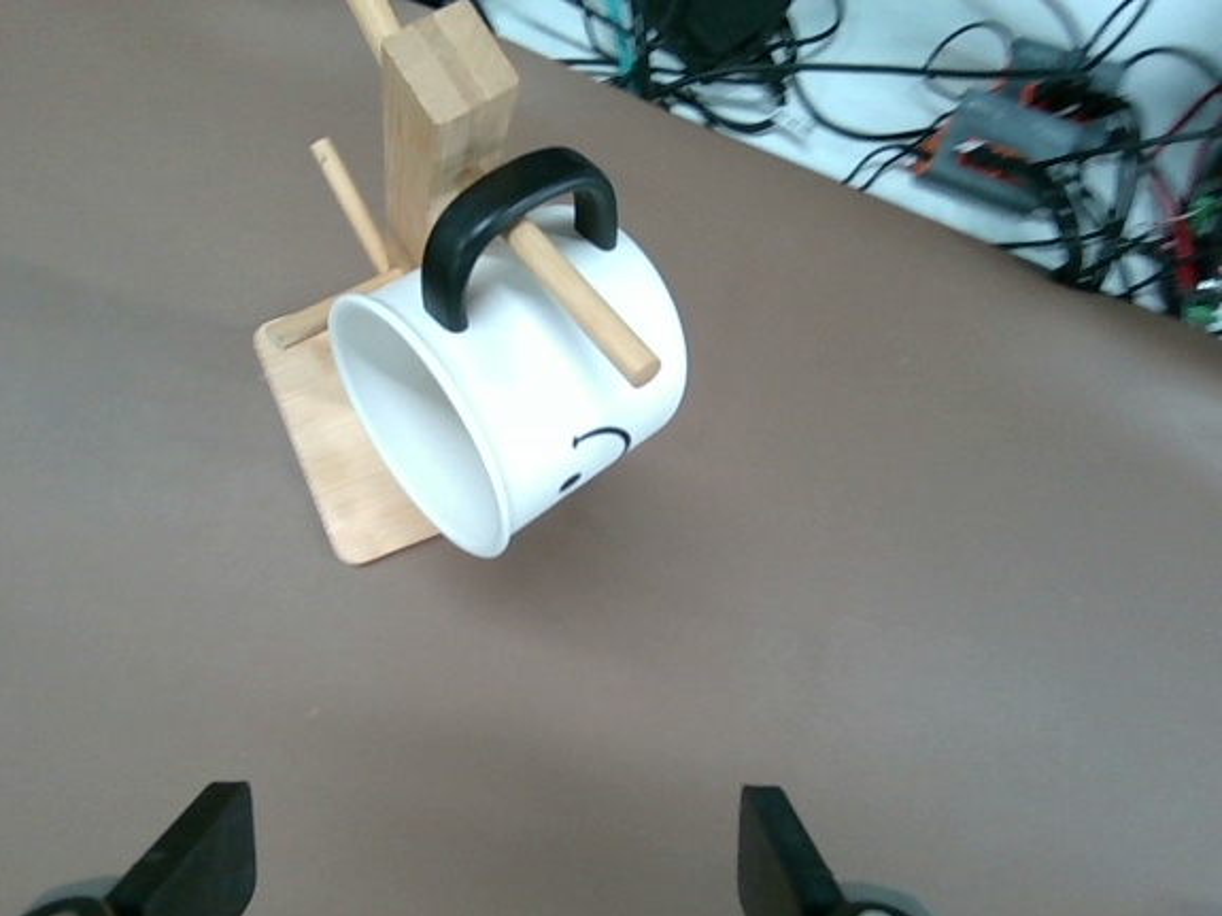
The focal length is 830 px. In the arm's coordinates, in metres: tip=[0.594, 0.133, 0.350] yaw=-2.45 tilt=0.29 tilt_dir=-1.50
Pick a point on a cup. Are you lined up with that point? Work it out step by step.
Cup: at (491, 409)
Going straight down, the gripper lands at: (436, 706)
Error right in the image: about 0.005 m
Error up in the image: about 0.103 m
Image right, in the arm's axes = (cos(yaw), sin(yaw)) = (cos(-2.45), sin(-2.45)) = (-0.770, -0.638)
Image up, in the arm's axes = (-sin(yaw), cos(yaw)) = (0.638, -0.770)
Move = error right * image right + error up * image up = 0.005 * (-0.770, -0.638) + 0.103 * (0.638, -0.770) = (0.062, -0.082) m
Target = tip + move = (0.594, 0.133) + (0.062, -0.082) = (0.656, 0.051) m
Distance to move = sqrt(0.062^2 + (-0.082)^2) = 0.103 m
Lined up (within 0.02 m)? 0.103 >= 0.02, so no
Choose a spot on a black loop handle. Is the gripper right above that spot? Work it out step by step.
Black loop handle: at (545, 175)
Going straight down, the gripper lands at: (436, 706)
Error right in the image: about 0.018 m
Error up in the image: about 0.162 m
Image right, in the arm's axes = (cos(yaw), sin(yaw)) = (cos(-2.45), sin(-2.45)) = (-0.770, -0.638)
Image up, in the arm's axes = (-sin(yaw), cos(yaw)) = (0.638, -0.770)
Move = error right * image right + error up * image up = 0.018 * (-0.770, -0.638) + 0.162 * (0.638, -0.770) = (0.089, -0.136) m
Target = tip + move = (0.594, 0.133) + (0.089, -0.136) = (0.683, -0.003) m
Distance to move = sqrt(0.089^2 + (-0.136)^2) = 0.163 m
Lined up (within 0.02 m)? 0.163 >= 0.02, so no
